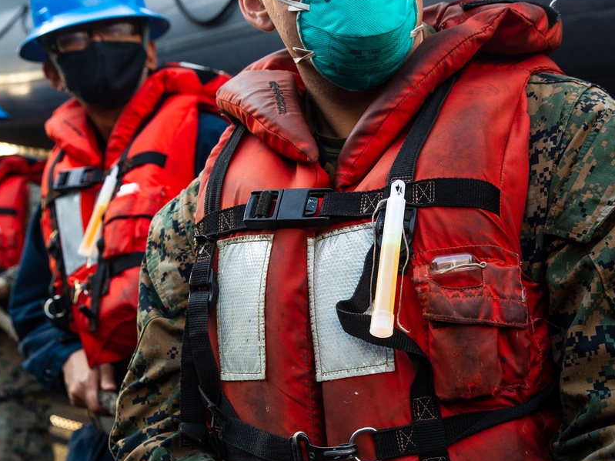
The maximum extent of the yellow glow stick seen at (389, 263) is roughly 0.15 m.
